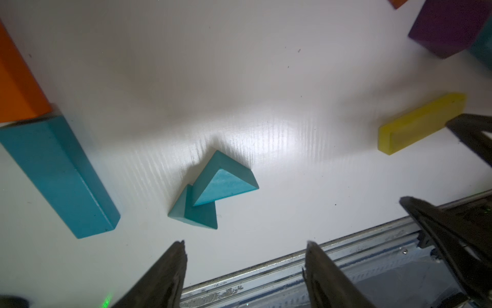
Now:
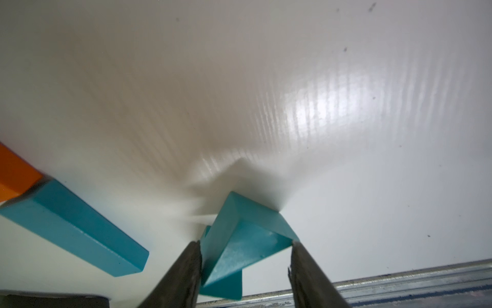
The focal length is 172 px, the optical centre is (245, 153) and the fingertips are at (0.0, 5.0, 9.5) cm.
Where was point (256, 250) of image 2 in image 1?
[229, 189]
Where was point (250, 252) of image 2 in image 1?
[225, 190]
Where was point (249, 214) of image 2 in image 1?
[228, 165]
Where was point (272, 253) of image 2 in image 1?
[240, 193]
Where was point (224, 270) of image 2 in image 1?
[207, 197]
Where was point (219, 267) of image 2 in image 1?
[204, 194]
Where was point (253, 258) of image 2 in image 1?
[226, 194]
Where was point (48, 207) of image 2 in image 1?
[55, 135]
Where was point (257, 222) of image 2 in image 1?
[232, 172]
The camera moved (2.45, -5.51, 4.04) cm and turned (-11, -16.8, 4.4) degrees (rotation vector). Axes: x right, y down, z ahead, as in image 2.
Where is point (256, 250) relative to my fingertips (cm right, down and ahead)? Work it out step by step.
Same point in image 1: (229, 189)
Lens distortion: small
With the camera's turn undone = (229, 189) rotated by (11, 16.8, -4.4) degrees = (281, 155)
Parallax in y = 155 - 250 = -95 px
Pixels from centre = 155 - 153 = 2 px
Depth = (focal length × move down - pixels from centre × move ahead) / parallax = (172 × (-5.51) - 2 × 4.04) / (-95) = (-947.72 - 8.08) / (-95) = -955.8 / (-95) = 10.1 cm
Right of the camera ≈ 0.7 cm
Down from the camera ≈ 5.3 cm
From the fingertips = (right, down, depth) - fingertips = (0.7, 5.3, 10.1) - (0.0, 5.0, 9.5) = (0.7, 0.3, 0.6) cm
Is that point where the fingertips would close? yes
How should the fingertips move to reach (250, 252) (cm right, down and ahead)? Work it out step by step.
Same point in image 1: (225, 190)
Lens distortion: small
With the camera's turn undone = (225, 190) rotated by (11, 16.8, -4.4) degrees = (277, 156)
Parallax in y = 156 - 252 = -96 px
Pixels from centre = 156 - 153 = 3 px
Depth = (focal length × move down - pixels from centre × move ahead) / parallax = (172 × (-5.51) - 3 × 4.04) / (-96) = (-947.72 - 12.12) / (-96) = -959.84 / (-96) = 10.0 cm
Right of the camera ≈ 0.3 cm
Down from the camera ≈ 5.4 cm
From the fingertips = (right, down, depth) - fingertips = (0.3, 5.4, 10.0) - (0.0, 5.0, 9.5) = (0.3, 0.4, 0.5) cm
Is that point where the fingertips would close? yes
